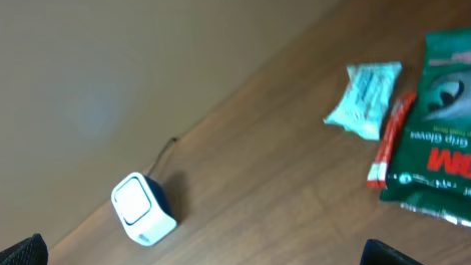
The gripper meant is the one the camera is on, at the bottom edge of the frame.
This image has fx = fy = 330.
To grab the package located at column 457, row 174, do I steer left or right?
Right!
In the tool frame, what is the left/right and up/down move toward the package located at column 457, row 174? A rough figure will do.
It's 32 centimeters to the right and 14 centimeters down.
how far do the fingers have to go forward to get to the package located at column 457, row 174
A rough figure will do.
Still 28 centimeters.
